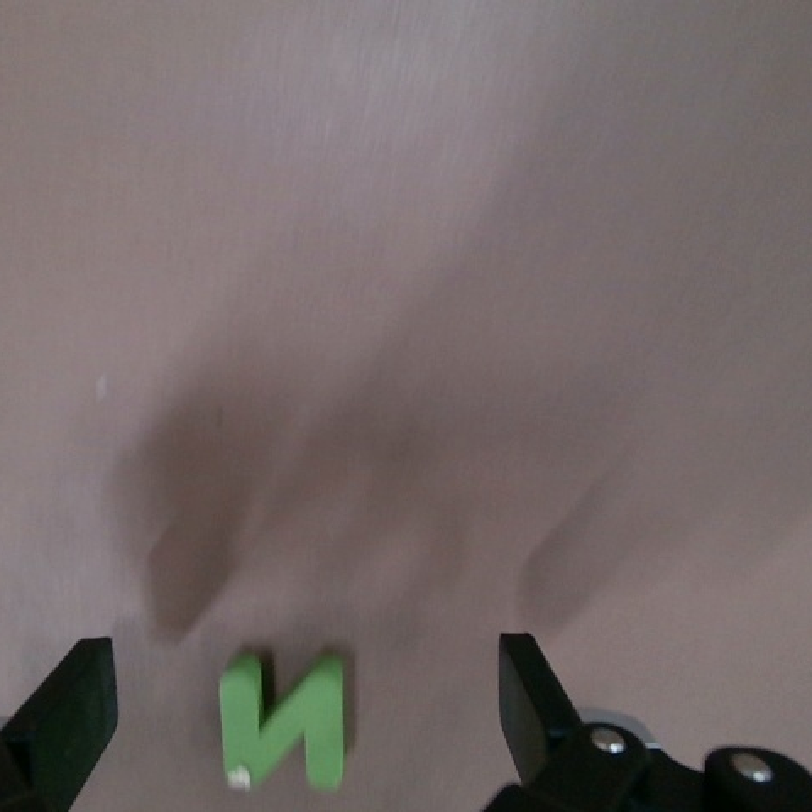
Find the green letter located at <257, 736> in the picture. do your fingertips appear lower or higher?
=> In the picture, the fingertips appear higher than the green letter located at <257, 736>.
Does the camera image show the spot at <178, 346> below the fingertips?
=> No.
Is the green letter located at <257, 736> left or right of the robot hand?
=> Looks like left.
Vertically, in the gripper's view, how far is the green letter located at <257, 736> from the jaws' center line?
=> The green letter located at <257, 736> is 0.8 in down.
